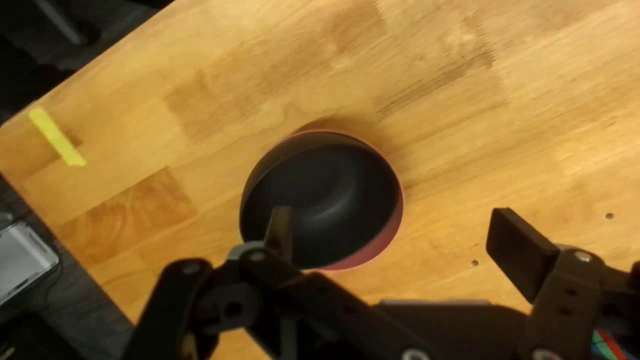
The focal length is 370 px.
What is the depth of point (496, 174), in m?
0.43
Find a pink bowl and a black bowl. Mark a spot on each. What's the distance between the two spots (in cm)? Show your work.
Pink bowl: at (382, 243), depth: about 43.8 cm
Black bowl: at (325, 200), depth: about 46.4 cm
Offset in the image plane: about 8.4 cm
Depth offset = 46.4 - 43.8 = 2.6 cm
Total distance = sqrt(offset in the image plane^2 + depth offset^2) = sqrt(8.4^2 + 2.6^2) = 8.8 cm
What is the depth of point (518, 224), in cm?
13.9
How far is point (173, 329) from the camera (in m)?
0.08
